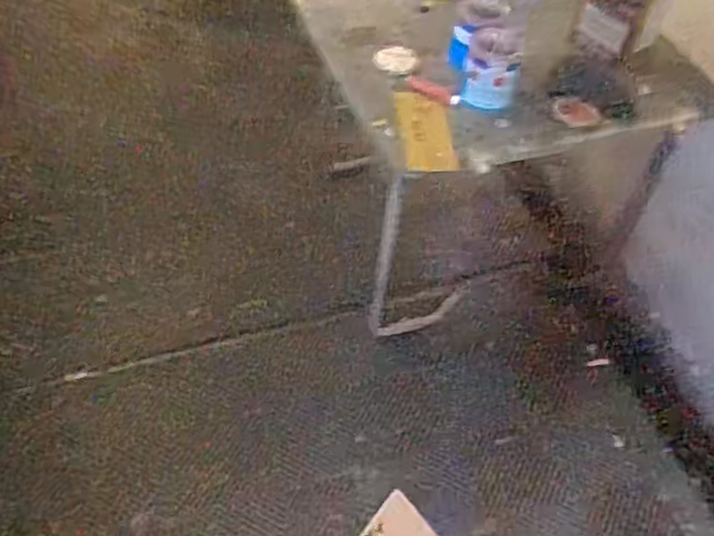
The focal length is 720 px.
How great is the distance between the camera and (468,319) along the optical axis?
5.788 feet

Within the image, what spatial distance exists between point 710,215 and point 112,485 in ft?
5.013

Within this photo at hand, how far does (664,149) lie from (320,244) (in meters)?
0.873

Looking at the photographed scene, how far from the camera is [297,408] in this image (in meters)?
1.819

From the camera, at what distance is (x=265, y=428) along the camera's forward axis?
5.891ft

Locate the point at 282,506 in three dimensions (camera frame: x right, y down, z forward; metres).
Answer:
(-0.178, 0.568, 1.724)

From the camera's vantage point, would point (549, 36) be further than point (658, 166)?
No

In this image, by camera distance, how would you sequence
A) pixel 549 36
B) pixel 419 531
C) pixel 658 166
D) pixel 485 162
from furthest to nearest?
pixel 658 166
pixel 549 36
pixel 485 162
pixel 419 531

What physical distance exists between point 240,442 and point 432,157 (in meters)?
0.895

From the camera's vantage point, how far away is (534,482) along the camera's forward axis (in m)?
1.632

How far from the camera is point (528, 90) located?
1623 mm

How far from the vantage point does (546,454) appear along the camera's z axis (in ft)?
5.433

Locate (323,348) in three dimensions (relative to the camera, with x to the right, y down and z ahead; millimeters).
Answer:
(-85, 207, 1851)

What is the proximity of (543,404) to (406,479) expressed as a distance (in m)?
0.367

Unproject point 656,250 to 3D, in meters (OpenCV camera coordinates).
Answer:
(0.758, -0.044, 1.829)

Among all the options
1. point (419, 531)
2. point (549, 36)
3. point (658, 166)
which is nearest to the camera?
point (419, 531)

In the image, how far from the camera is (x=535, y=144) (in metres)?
1.373

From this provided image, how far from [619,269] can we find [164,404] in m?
1.236

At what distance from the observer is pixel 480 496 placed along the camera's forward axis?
1641 millimetres

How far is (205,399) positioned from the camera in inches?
71.22

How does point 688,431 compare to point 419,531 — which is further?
point 688,431

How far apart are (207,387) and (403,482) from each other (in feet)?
1.766
